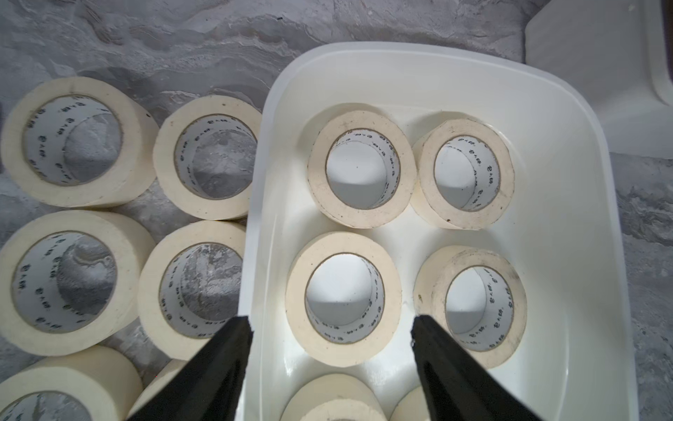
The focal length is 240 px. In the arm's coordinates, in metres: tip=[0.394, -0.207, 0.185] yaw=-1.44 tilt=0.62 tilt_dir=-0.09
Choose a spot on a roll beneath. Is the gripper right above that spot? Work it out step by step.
Roll beneath: at (68, 100)
Spot straight below the gripper: (310, 273)
Gap right in the image ≈ -0.230 m
Gap up in the image ≈ 0.152 m
Image right, in the arm's axes = (cos(yaw), sin(yaw)) = (cos(-1.44), sin(-1.44)) = (0.130, -0.991)
Image up, in the arm's axes = (-sin(yaw), cos(yaw)) = (0.991, 0.130)
Move = gap right × image right + gap up × image up = -0.230 × (0.130, -0.991) + 0.152 × (0.991, 0.130) = (0.121, 0.248) m
Target = tip + move = (0.394, -0.207) + (0.121, 0.248) = (0.515, 0.041) m
Distance to move = √(0.121² + 0.248²) = 0.276 m
Lined up (within 0.02 m)? 0.276 ≥ 0.02, so no
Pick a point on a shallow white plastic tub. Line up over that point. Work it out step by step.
Shallow white plastic tub: at (569, 372)
Spot straight below the gripper: (310, 273)
Gap right in the image ≈ 0.259 m
Gap up in the image ≈ -0.095 m
Image right, in the arm's axes = (cos(yaw), sin(yaw)) = (cos(-1.44), sin(-1.44)) = (0.130, -0.991)
Image up, in the arm's axes = (-sin(yaw), cos(yaw)) = (0.991, 0.130)
Move = gap right × image right + gap up × image up = 0.259 × (0.130, -0.991) + (-0.095) × (0.991, 0.130) = (-0.060, -0.269) m
Target = tip + move = (0.394, -0.207) + (-0.060, -0.269) = (0.334, -0.476) m
Distance to move = √((-0.060)² + (-0.269)²) = 0.276 m
Lined up before the move (within 0.02 m)? 0.276 ≥ 0.02, so no
